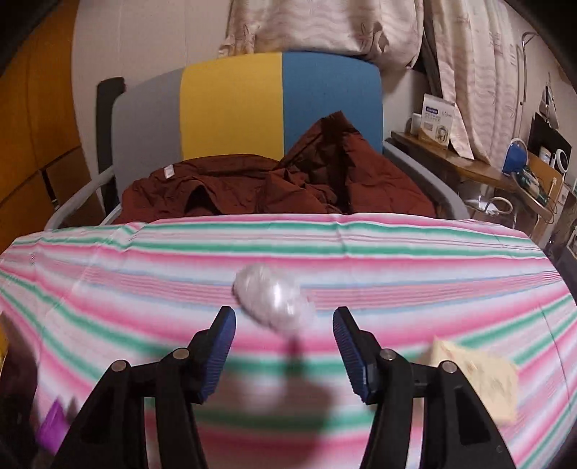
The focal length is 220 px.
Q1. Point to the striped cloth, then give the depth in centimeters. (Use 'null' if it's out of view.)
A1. (144,274), 21.4 centimetres

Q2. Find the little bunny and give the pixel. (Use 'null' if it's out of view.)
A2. null

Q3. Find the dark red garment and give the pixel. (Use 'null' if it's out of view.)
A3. (274,184)

